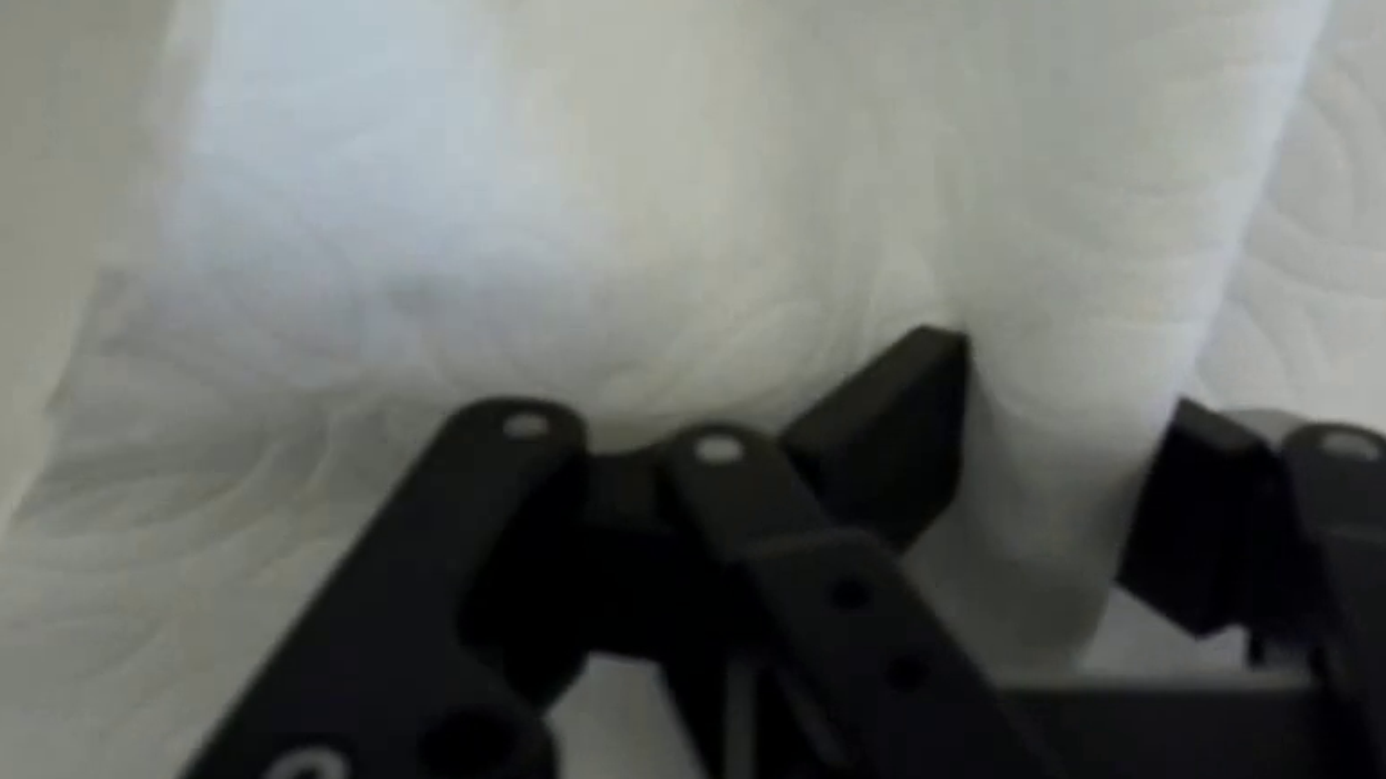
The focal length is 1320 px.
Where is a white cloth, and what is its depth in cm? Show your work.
Position in the image: (669, 85)
Endpoints: (193, 67), (1200, 349)
Apparent span = sqrt((1200 - 193)^2 + (349 - 67)^2) = 1046 px
Physical span: about 11.1 cm
Depth = focal length * physical span / apparent span = 1320 * 11.1 / 1046 = 14.0 cm
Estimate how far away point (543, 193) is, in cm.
15.2
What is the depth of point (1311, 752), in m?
0.089
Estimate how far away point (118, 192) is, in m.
0.153
